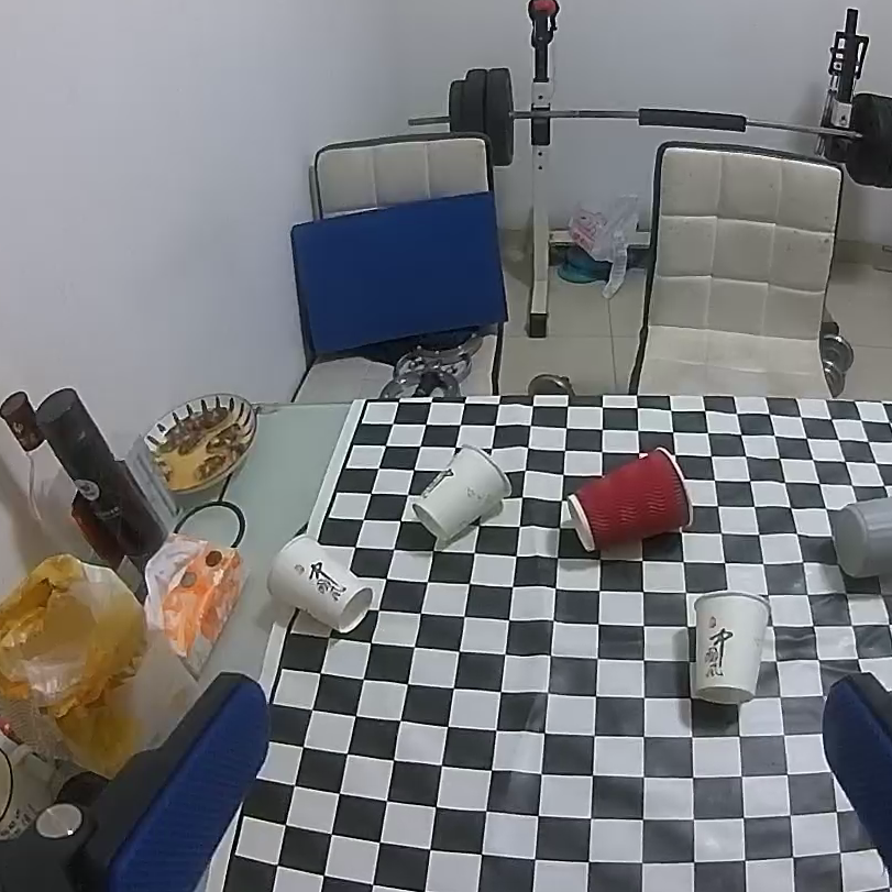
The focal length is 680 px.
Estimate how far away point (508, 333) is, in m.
2.23
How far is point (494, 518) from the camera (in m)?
0.76
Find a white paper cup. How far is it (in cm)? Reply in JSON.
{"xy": [730, 618], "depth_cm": 58.7}
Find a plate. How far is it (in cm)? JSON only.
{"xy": [198, 440], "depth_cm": 84.1}
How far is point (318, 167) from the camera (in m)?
1.37
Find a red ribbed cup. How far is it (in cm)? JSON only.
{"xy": [638, 499], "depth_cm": 68.2}
